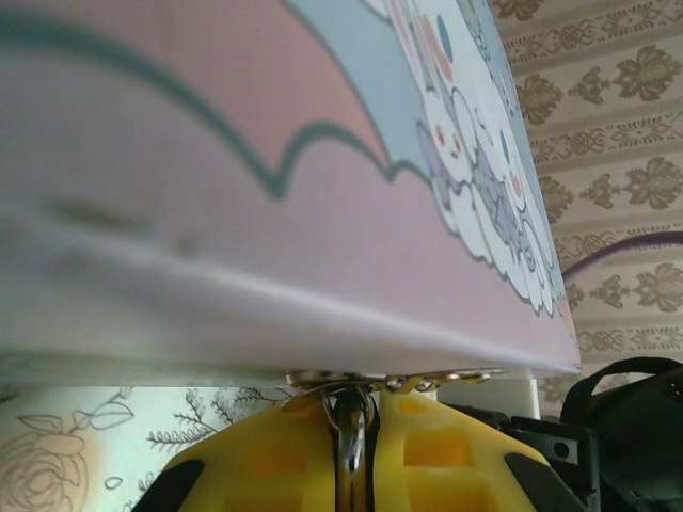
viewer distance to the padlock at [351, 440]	0.066 metres
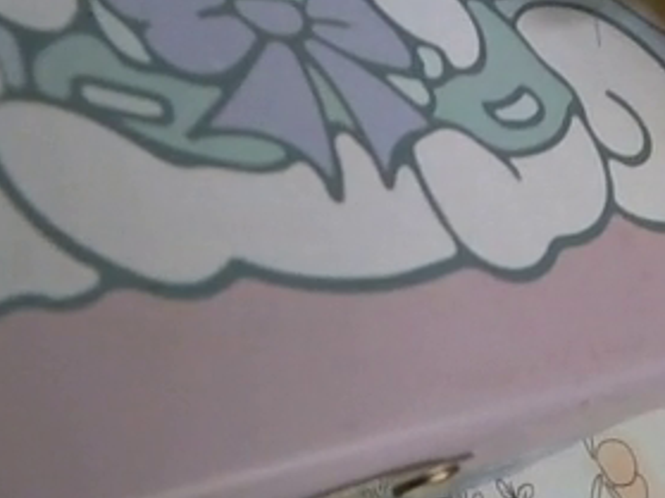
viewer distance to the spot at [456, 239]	0.061 metres
